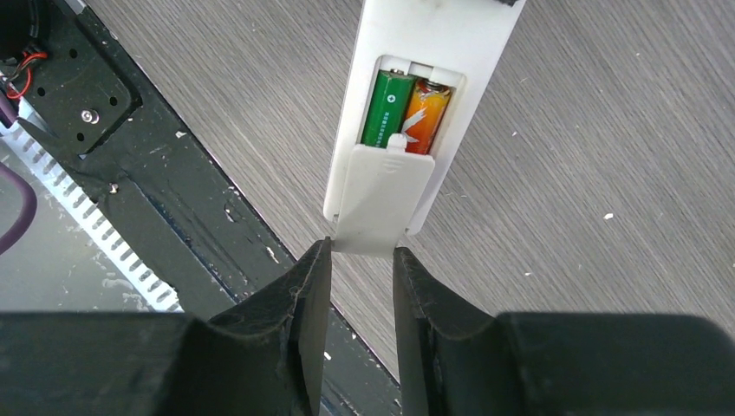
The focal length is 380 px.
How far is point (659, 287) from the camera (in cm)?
24.4
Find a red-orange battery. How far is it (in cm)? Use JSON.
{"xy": [432, 94], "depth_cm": 10.1}
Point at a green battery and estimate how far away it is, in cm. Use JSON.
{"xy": [393, 84], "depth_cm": 9.9}
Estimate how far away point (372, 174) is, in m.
0.116
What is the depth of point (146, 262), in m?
0.293
